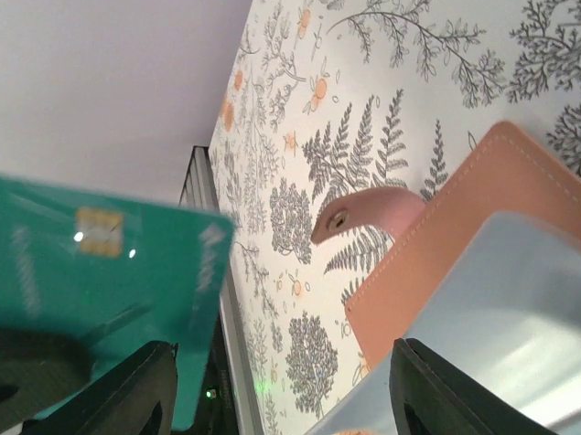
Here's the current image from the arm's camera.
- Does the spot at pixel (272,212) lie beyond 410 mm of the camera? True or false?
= False
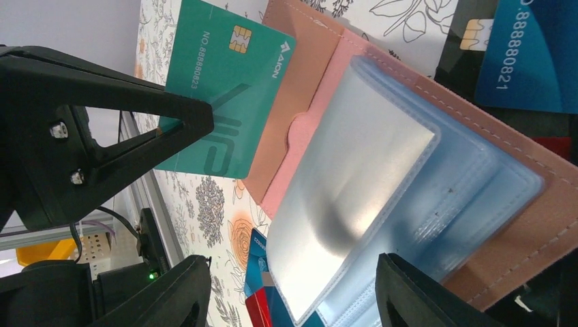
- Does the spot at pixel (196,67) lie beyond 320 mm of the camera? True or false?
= False
